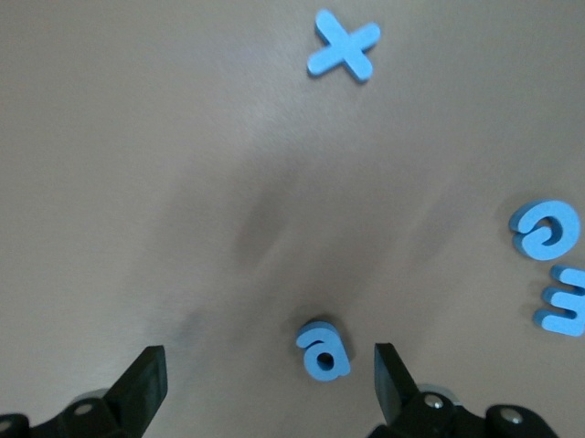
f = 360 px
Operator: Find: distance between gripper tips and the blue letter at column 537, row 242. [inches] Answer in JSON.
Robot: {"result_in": 6}
